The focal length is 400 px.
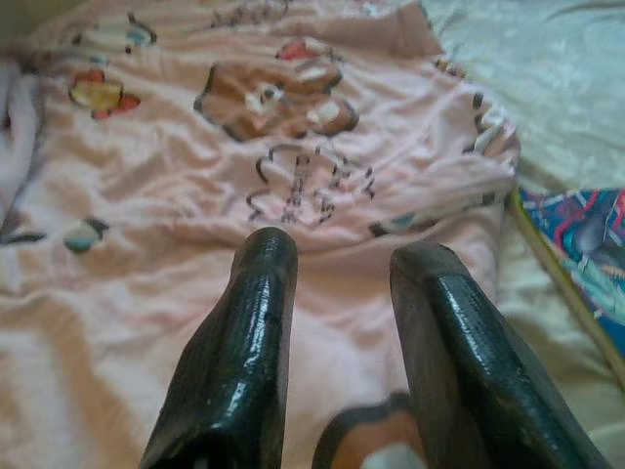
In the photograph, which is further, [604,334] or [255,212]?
[255,212]

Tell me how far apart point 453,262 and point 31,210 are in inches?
14.95

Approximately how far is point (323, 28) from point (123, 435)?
617mm

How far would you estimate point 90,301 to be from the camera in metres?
0.264

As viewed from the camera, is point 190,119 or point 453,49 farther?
point 453,49

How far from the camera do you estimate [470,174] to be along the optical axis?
33.5 centimetres

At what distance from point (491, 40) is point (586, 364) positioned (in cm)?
62.6

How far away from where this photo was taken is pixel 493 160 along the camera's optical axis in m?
0.370

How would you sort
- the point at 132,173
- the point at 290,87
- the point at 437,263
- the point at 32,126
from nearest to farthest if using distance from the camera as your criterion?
the point at 437,263
the point at 132,173
the point at 32,126
the point at 290,87

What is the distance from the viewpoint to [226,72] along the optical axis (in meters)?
0.536

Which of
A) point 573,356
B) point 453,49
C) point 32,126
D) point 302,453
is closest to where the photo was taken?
point 302,453

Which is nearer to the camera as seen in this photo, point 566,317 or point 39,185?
point 566,317

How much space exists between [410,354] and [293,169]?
1.087ft

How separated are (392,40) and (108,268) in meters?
0.525

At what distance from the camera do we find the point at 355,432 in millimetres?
197

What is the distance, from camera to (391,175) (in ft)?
1.231

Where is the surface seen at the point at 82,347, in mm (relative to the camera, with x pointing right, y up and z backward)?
(-140, -68, -237)

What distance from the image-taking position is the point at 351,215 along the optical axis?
0.318 meters

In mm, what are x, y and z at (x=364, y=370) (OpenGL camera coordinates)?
(29, -77, -224)

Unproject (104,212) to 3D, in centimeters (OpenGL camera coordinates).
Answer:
(-18.3, 2.0, -34.3)

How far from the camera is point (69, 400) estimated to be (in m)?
0.217

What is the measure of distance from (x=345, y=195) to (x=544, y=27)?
65.2cm

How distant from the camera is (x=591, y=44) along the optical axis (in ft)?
2.231
